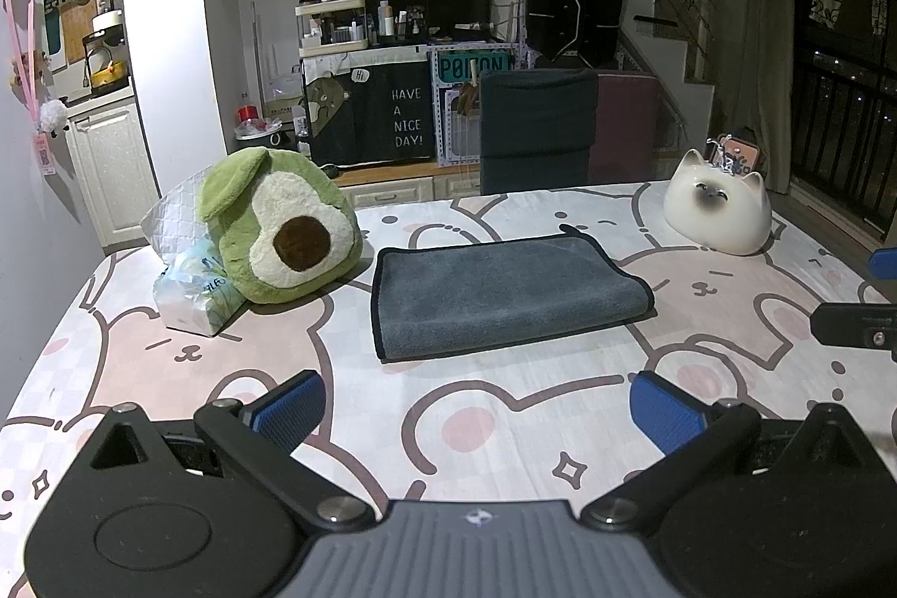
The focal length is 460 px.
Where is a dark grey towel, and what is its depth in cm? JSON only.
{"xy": [439, 302], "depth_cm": 50.3}
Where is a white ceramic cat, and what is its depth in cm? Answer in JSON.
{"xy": [721, 210], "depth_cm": 58.4}
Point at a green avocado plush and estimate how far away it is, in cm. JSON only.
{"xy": [284, 230], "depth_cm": 49.3}
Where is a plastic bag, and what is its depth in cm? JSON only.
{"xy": [195, 294], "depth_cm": 44.3}
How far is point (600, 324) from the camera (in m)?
0.478
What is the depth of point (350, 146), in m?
2.173
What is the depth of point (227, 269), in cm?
47.3
